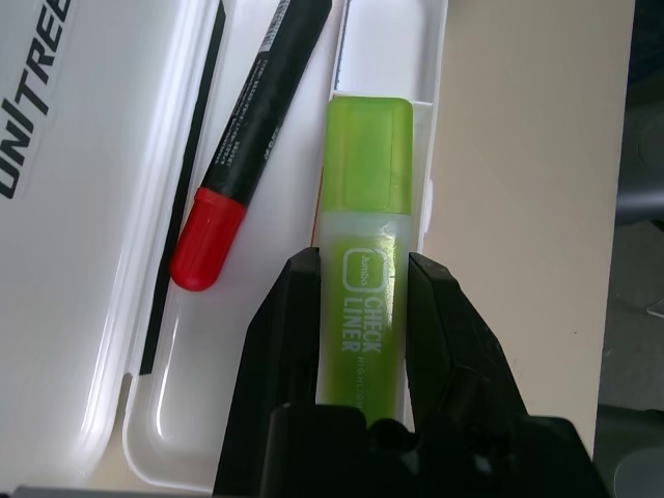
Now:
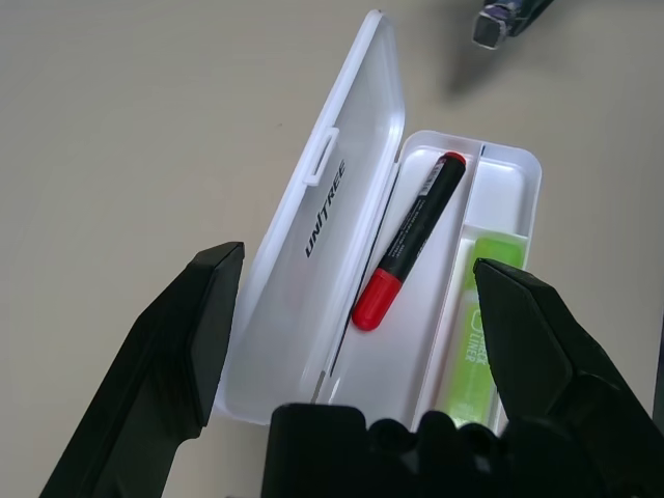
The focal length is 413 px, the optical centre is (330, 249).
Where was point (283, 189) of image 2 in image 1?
hidden
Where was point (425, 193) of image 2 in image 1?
[268, 47]
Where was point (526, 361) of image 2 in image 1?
on the gripper
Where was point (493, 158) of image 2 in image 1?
out of view
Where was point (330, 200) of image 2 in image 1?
[42, 71]
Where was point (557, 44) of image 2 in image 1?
out of view
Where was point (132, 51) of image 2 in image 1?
out of view
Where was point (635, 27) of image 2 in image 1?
out of view
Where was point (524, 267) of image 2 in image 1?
[430, 154]
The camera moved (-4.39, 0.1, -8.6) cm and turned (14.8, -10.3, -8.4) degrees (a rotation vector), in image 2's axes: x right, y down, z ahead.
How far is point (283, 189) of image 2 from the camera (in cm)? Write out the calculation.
Match in image 1: hidden, so can't triangulate
Estimated depth ≈ 28.0 cm
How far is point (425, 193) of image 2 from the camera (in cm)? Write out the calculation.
Match in image 1: (268, 47)
Lens distortion: small
Corrected for the turn = (268, 47) rotated by (-14.8, 10.3, 8.4) degrees = (365, 166)
Disparity in x = 365 − 425 = -60 px
Pixels from centre = 365 − 330 = 35 px
Depth = (focal length × move right − pixels from centre × move ahead) / disparity = (413 × (-4.39) − 35 × (-8.6)) / (-60) = (-1813.07 − (-301)) / (-60) = -1512.07 / (-60) = 25.2 cm
